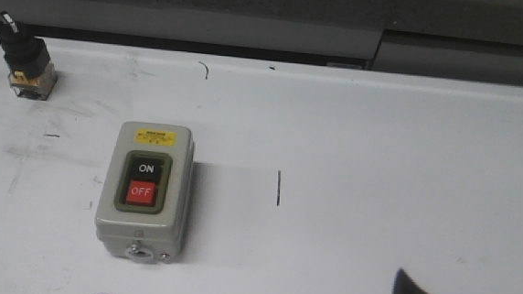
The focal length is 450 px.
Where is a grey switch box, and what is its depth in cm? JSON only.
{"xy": [142, 212], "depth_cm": 30.7}
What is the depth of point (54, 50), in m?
0.468
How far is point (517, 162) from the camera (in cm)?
42.7
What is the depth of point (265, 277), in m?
0.344
